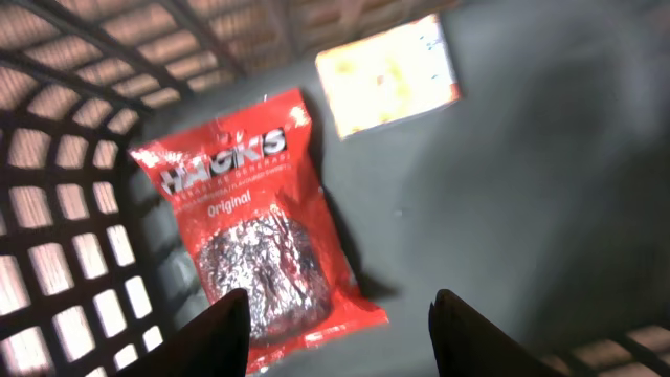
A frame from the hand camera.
What is the depth gap between the gripper fingertips and the red snack bag @ x=228, y=169, along the approach direction only?
117 mm
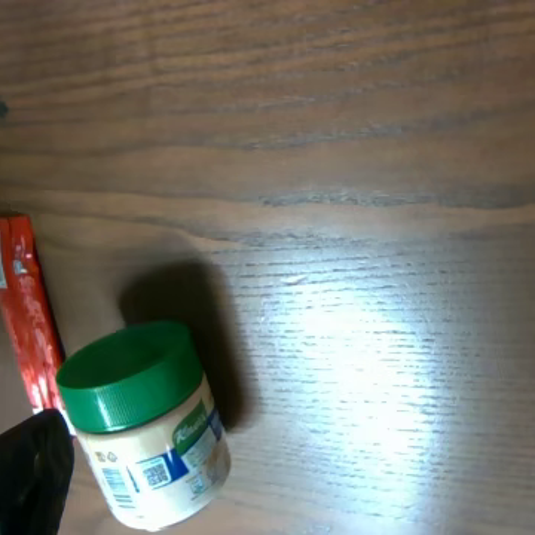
What is the depth gap between the gripper fingertips and the slim red stick pack @ x=6, y=237, along the approach direction only?
172 mm
